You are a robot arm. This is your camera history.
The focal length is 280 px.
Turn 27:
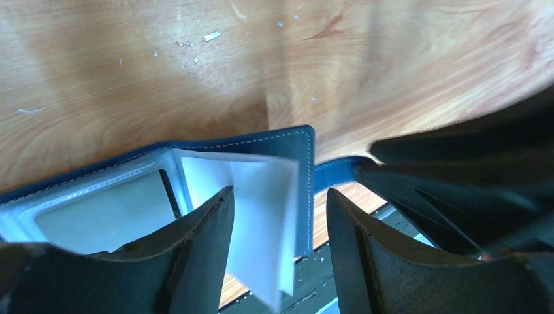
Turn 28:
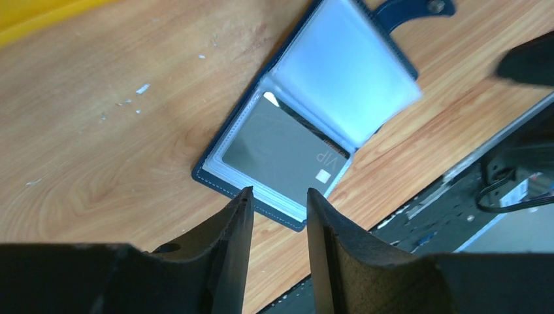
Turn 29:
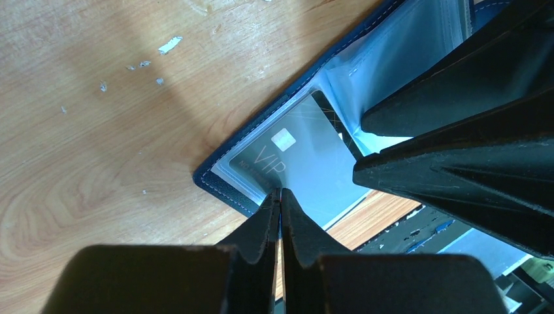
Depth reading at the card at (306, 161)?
Estimated at 14.9 centimetres.

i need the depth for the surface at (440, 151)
The camera is 9.4 centimetres from the surface at (440, 151).

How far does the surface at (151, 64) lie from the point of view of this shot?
9.7 centimetres, roughly.

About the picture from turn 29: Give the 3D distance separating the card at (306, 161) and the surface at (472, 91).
They're about 8.0 centimetres apart.

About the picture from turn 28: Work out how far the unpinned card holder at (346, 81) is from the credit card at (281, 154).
Best guess: 6.5 centimetres.

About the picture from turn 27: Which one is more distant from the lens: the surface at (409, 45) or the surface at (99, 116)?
The farther one is the surface at (409, 45).

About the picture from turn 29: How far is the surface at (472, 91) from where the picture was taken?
11.7 centimetres.

